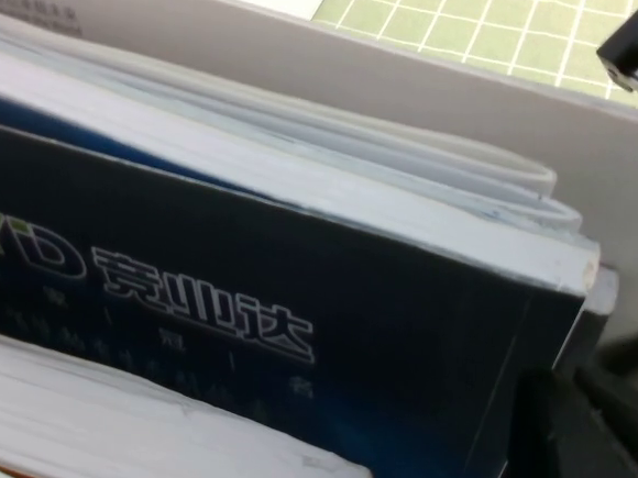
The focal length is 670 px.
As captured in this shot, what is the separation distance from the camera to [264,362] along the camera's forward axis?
16.0 centimetres

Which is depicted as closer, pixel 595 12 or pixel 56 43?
pixel 56 43

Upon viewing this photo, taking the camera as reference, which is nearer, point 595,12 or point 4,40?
point 4,40

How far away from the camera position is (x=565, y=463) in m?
0.084

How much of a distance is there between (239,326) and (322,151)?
0.049 meters

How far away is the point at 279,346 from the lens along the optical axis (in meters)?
0.152

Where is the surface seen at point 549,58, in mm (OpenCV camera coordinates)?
(205, -160, 604)

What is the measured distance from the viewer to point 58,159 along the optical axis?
0.446 ft

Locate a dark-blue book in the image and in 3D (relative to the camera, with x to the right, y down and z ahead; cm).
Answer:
(231, 341), at (-2.1, 2.4, 15.9)

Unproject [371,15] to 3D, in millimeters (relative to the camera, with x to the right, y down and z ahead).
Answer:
(51, -217, 656)

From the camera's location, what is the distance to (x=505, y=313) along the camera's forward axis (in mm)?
114

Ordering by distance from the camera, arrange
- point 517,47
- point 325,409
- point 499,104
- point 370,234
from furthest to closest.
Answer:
1. point 517,47
2. point 325,409
3. point 499,104
4. point 370,234

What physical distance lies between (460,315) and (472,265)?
0.013 metres

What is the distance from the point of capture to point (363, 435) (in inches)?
6.49

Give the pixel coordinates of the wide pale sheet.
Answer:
(417, 76)

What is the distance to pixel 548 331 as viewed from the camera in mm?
112

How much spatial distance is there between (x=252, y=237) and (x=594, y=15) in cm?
61.6

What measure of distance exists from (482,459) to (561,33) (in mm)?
563

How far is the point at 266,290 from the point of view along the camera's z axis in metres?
0.138
